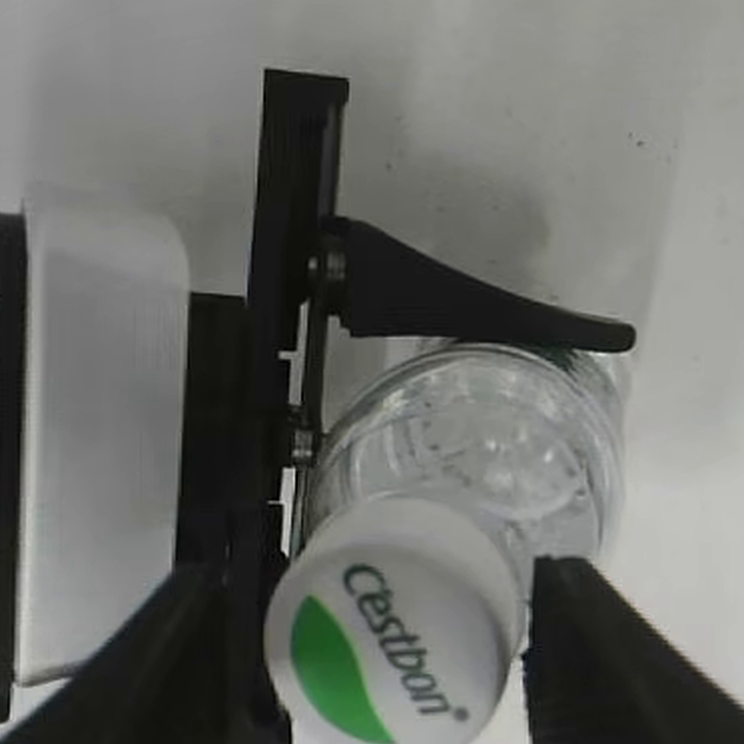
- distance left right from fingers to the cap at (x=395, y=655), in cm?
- That's 0.2 centimeters to the right.
